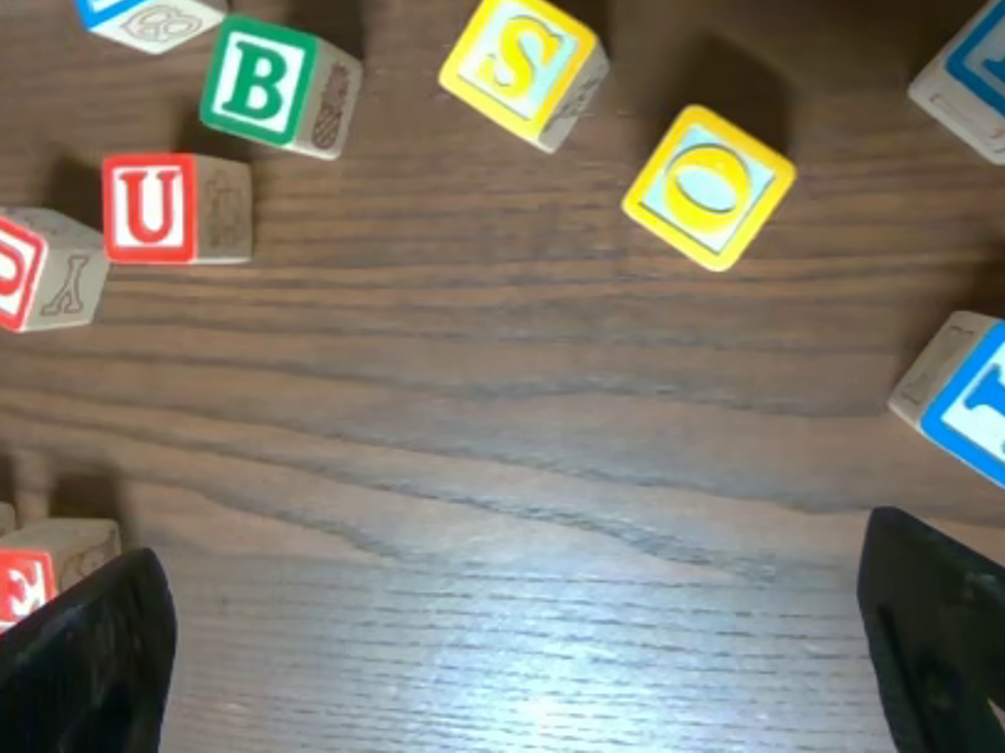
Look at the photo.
Query: To reach the yellow cube located at x=714, y=181, which way would the blue cube located at x=996, y=396 need to slide across the image, right or left?
Result: left
Query: Does the width of the red-lettered wooden cube located at x=179, y=196 fall short of 4 inches? Return a boolean.
Result: true
Query: In terms of the image's left and right, which way does the red-lettered wooden cube located at x=179, y=196 go to reach the yellow cube located at x=714, y=181?
Result: right
Query: Is the yellow cube located at x=714, y=181 less wide than 2.7 inches? Return a boolean.
Result: true
Query: Which vertical direction in the frame gets the yellow cube located at x=714, y=181 over to the blue cube located at x=996, y=396?
Result: down
Query: To get the red-lettered wooden cube located at x=179, y=196 onto the blue cube located at x=996, y=396, is the required image direction down or up?
Result: down
